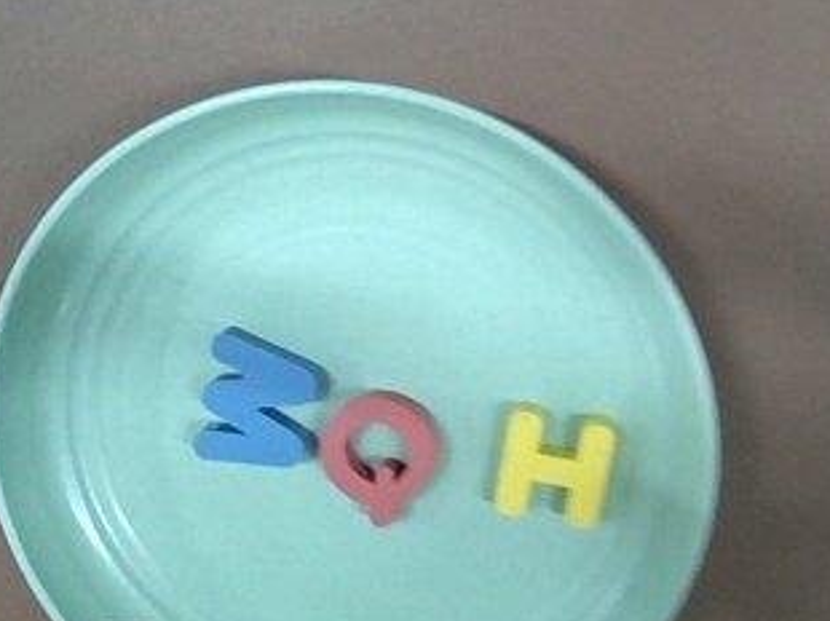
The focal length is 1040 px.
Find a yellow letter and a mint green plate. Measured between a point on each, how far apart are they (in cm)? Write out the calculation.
Yellow letter: pixel (582, 469), depth: about 29.2 cm
Mint green plate: pixel (378, 228), depth: about 28.8 cm
Offset across the image: about 8.8 cm
Depth offset = 29.2 - 28.8 = 0.4 cm
Distance = sqrt(offset across the image^2 + depth offset^2) = sqrt(8.8^2 + 0.4^2) = 8.8 cm
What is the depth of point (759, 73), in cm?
27.7
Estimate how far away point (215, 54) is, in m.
0.284
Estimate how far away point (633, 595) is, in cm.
29.3
